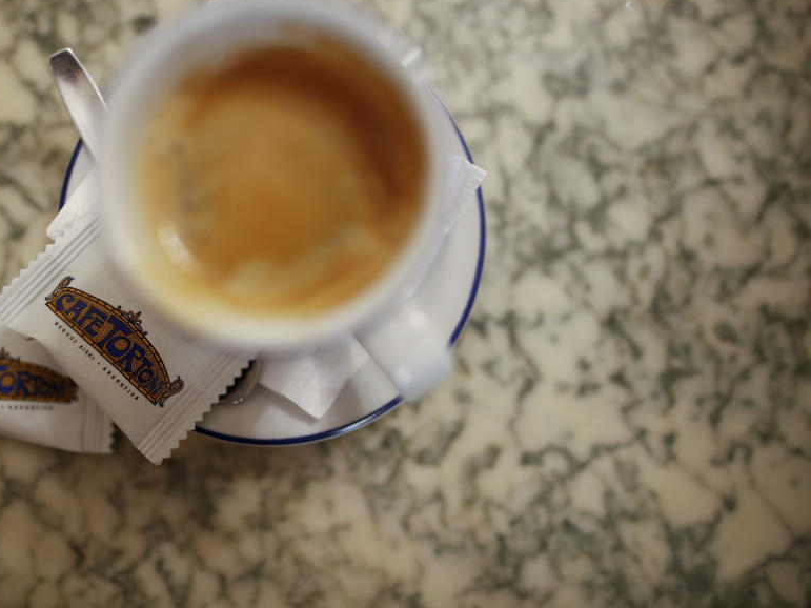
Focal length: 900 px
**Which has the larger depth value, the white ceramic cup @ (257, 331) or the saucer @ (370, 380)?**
In terms of distance to the camera, between the white ceramic cup @ (257, 331) and the saucer @ (370, 380) the larger belongs to the saucer.

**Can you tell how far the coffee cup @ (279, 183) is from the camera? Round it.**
From where the picture was taken, the coffee cup @ (279, 183) is about 8 inches away.

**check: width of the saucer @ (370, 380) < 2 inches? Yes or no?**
no

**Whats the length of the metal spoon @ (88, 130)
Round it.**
The longest visible dimension of the metal spoon @ (88, 130) is 4 inches.

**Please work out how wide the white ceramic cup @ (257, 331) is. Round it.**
To grasp the white ceramic cup @ (257, 331), the gripper must open about 3 inches.

